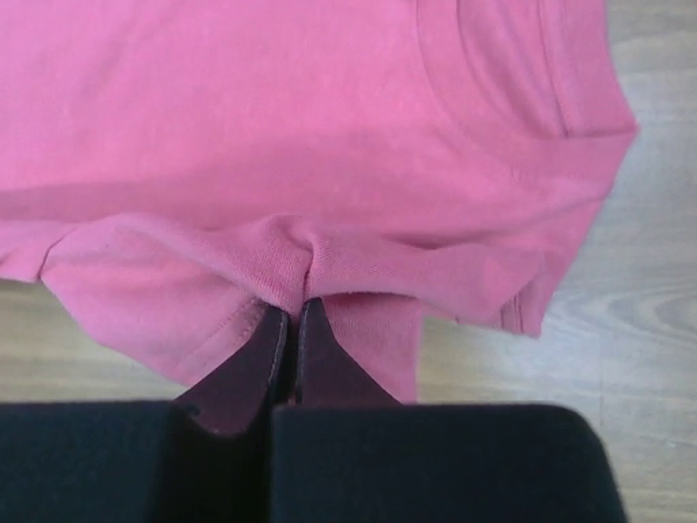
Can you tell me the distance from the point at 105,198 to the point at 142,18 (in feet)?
0.33

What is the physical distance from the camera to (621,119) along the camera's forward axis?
257 mm

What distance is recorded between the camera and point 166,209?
0.937 feet

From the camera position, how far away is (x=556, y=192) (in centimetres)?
26.5

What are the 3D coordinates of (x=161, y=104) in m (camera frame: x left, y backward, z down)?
(0.101, -0.280, -0.085)

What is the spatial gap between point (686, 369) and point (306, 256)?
21.2cm

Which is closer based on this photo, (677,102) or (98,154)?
(677,102)

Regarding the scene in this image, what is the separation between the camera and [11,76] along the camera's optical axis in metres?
0.29

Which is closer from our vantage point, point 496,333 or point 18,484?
point 18,484

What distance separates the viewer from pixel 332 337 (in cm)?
11.3

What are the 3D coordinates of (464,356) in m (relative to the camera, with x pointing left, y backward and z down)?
(-0.060, -0.281, 0.049)

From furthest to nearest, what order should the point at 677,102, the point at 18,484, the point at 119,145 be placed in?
1. the point at 119,145
2. the point at 677,102
3. the point at 18,484

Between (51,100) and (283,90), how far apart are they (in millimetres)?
135

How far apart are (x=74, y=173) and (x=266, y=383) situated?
0.26 m

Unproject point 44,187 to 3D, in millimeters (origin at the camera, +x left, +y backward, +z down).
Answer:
(174, -293, -42)

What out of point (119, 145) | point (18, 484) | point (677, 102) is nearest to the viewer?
point (18, 484)

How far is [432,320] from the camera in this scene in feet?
0.92

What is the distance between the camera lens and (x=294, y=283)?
0.16 m

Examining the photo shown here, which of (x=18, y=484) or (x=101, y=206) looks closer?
(x=18, y=484)

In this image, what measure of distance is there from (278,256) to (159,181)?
15.0 cm

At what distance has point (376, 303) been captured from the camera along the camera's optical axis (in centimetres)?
17.7

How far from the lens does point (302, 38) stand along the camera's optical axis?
26.8 centimetres

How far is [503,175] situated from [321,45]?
0.11m
